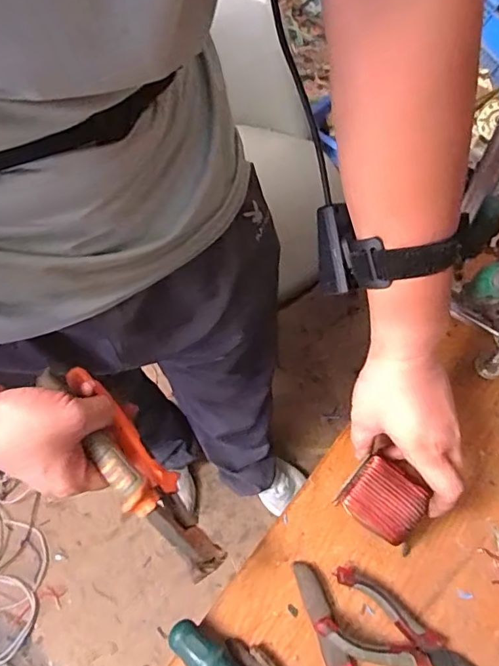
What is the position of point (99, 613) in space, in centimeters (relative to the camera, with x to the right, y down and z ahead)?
(-31.7, 59.4, 105.6)

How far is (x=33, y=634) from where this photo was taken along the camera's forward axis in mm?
1039

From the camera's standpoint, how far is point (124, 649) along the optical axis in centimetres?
101.5

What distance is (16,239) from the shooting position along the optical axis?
0.353 m

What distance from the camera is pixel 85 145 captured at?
1.055ft

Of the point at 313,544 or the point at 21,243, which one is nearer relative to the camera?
the point at 21,243

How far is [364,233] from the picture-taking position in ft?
1.137

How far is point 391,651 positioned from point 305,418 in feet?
2.973

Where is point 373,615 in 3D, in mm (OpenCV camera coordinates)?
(103, 234, 412)

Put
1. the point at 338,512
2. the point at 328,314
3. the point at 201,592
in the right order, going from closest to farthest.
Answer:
1. the point at 338,512
2. the point at 201,592
3. the point at 328,314

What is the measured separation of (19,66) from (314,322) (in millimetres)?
1186

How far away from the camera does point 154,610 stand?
1.054 meters

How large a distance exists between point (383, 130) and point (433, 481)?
0.250 metres

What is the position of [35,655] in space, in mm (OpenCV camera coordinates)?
(-452, 682, 1052)

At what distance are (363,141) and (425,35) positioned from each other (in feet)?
0.197

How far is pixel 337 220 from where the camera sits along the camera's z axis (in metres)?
0.392

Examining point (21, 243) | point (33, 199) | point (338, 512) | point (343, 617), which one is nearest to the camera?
point (33, 199)

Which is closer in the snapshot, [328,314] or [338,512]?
[338,512]

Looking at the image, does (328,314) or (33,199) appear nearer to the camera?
(33,199)

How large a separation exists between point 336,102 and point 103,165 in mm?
154

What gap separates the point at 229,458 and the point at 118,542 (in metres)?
0.347

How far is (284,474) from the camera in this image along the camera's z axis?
1117mm

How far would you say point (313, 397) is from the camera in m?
1.316
